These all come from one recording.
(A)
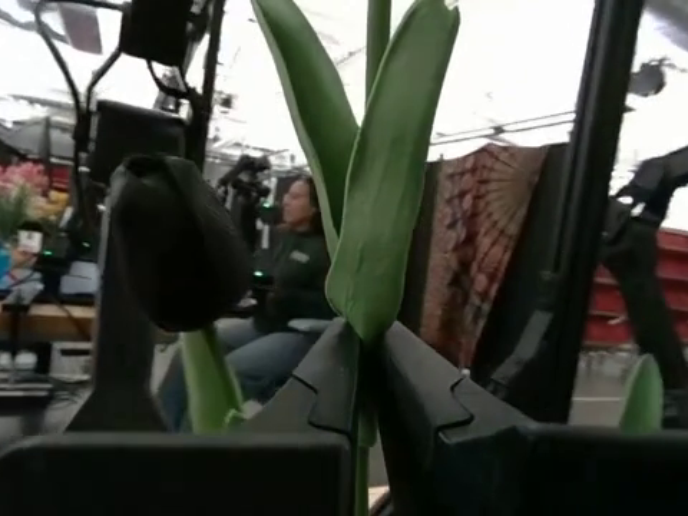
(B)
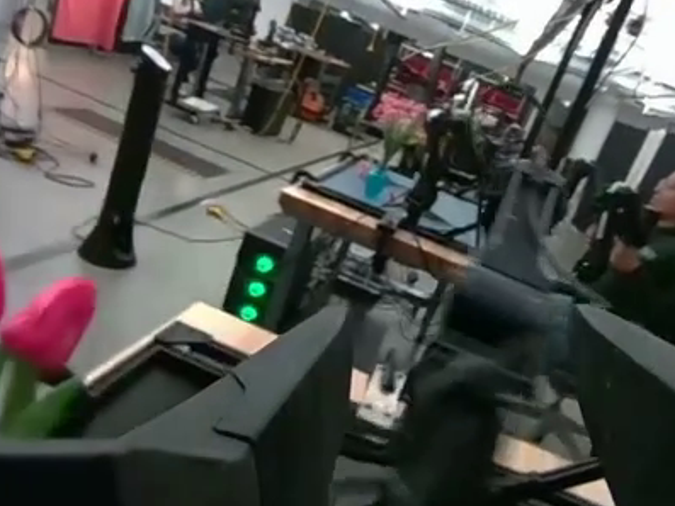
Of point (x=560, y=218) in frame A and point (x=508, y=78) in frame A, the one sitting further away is point (x=508, y=78) in frame A.
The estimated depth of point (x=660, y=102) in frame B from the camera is fourteen feet.
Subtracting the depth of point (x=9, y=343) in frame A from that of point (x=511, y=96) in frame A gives nine feet.
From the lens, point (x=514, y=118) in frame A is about thirteen feet away.
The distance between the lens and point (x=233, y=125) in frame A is fifteen feet.
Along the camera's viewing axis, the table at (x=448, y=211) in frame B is seven feet out.
